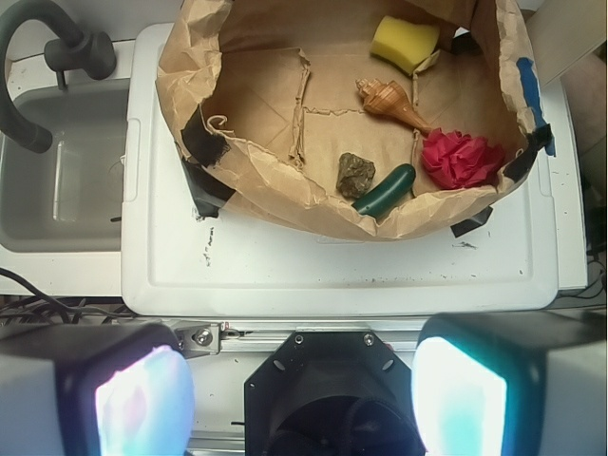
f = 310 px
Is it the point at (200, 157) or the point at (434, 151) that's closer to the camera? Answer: The point at (200, 157)
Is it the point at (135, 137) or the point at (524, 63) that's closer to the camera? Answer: The point at (524, 63)
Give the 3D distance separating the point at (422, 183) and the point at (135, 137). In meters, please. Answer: About 0.279 m
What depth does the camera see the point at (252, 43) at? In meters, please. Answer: About 0.300 m
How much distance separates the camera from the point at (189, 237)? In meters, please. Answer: About 0.294 m
